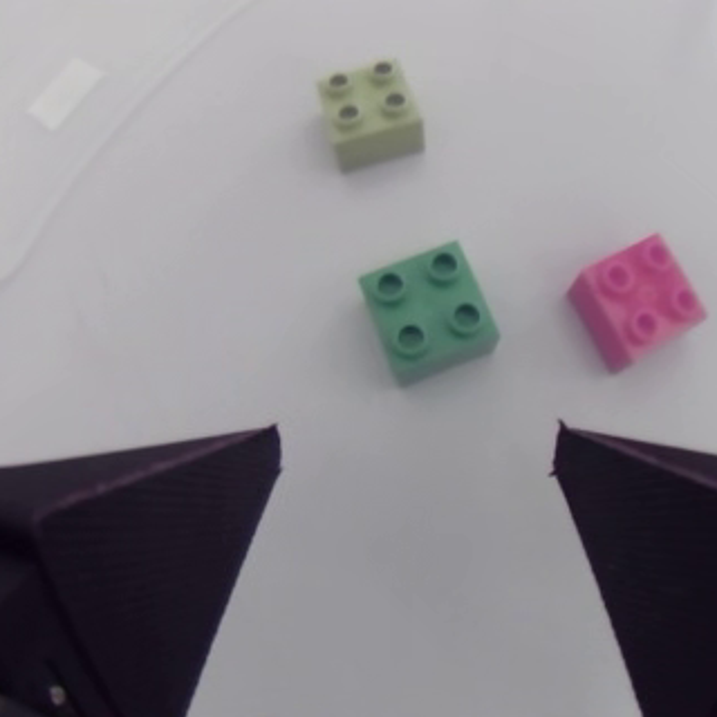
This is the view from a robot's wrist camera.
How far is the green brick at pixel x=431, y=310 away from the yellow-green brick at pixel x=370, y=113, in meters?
~0.072 meters
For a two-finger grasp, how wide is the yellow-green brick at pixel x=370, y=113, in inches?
~1.1 inches
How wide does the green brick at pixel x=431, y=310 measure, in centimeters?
~3.1 centimeters
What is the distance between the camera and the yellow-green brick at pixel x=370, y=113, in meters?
~0.162 meters
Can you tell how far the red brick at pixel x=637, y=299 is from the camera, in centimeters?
~14.0 centimeters
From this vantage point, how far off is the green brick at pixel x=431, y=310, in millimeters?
~141 millimeters
